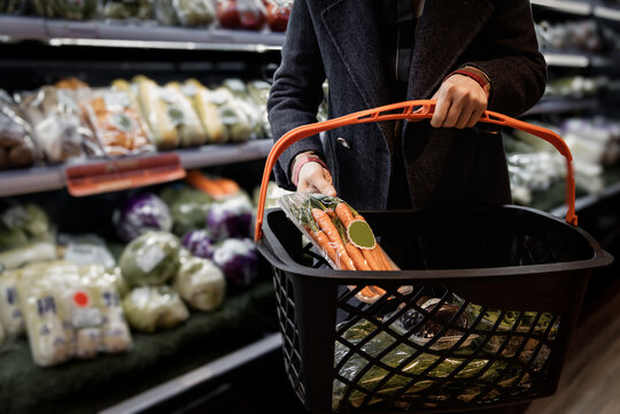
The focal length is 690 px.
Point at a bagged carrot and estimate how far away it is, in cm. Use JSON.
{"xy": [339, 236], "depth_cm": 85.5}
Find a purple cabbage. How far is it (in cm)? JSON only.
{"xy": [142, 216], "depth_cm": 185.9}
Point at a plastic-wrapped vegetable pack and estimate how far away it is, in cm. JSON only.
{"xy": [71, 312], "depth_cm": 146.6}
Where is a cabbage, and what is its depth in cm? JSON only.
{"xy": [154, 308], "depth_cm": 157.3}
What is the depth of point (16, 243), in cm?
167.9
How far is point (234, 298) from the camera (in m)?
1.76
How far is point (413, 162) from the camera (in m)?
1.05
